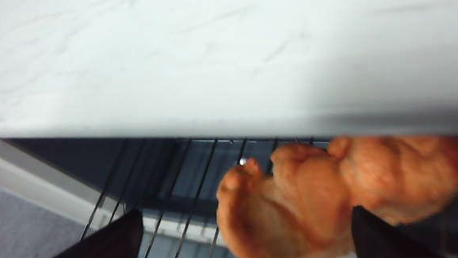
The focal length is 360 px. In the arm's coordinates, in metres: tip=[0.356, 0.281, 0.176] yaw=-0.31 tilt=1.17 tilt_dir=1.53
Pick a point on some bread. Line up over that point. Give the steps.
Bread: at (283, 221)
Where the gripper would land: (249, 219)
Gap right in the image ~ -0.001 m
Gap up in the image ~ 0.012 m
Image right, in the arm's axes = (cos(yaw), sin(yaw)) = (cos(-0.31), sin(-0.31)) = (0.952, -0.305)
Image up, in the arm's axes = (-sin(yaw), cos(yaw)) = (0.305, 0.952)
Move = gap right * image right + gap up * image up = -0.001 * (0.952, -0.305) + 0.012 * (0.305, 0.952) = (0.003, 0.012) m
Target = tip + move = (0.356, 0.281) + (0.003, 0.012) = (0.359, 0.293) m
Distance to move = sqrt(0.003**2 + 0.012**2) = 0.012 m
Already lined up (within 0.02 m)? 0.012 < 0.02, so yes
